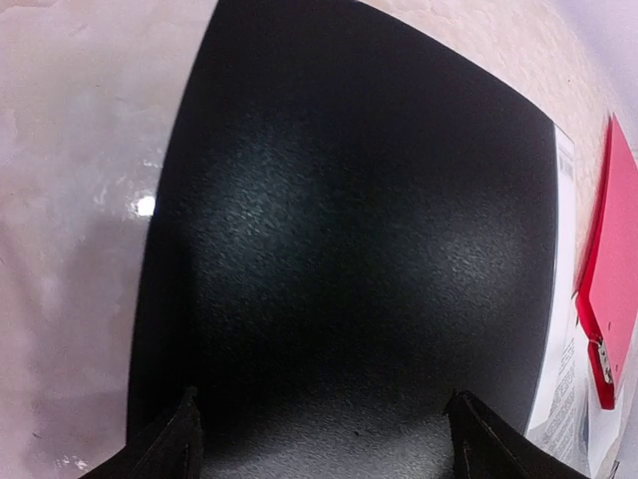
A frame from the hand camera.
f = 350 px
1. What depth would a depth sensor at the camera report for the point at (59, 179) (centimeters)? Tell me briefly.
8.3 centimetres or so.
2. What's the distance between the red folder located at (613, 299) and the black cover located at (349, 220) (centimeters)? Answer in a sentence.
The distance is about 31.9 centimetres.
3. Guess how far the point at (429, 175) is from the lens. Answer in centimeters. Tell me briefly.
Estimated at 14.9 centimetres.
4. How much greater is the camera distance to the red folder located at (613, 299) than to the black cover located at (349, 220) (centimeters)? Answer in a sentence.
That's about 13.4 centimetres.
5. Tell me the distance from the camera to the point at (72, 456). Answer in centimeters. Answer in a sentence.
Its depth is about 7.9 centimetres.
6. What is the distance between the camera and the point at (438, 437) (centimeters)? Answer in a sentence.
The point at (438, 437) sits about 14.6 centimetres away.
